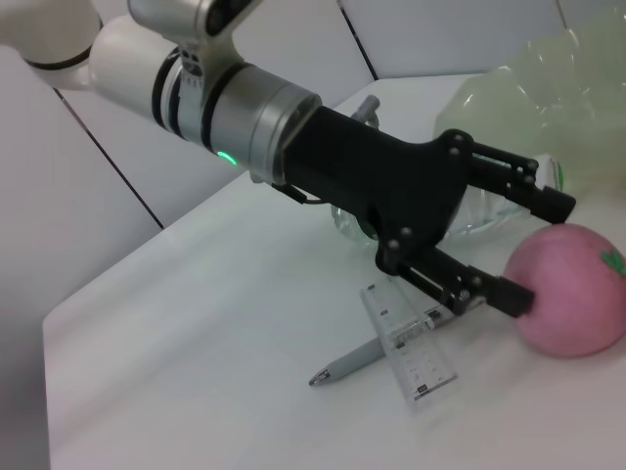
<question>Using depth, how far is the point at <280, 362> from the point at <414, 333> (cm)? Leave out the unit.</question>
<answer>11.1</answer>
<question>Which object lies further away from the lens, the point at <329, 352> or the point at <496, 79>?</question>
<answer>point at <496, 79></answer>
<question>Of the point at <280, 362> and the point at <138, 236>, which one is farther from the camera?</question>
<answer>point at <138, 236></answer>
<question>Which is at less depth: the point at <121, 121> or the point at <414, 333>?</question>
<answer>point at <414, 333></answer>
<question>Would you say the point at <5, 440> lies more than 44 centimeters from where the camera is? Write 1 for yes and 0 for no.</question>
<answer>1</answer>
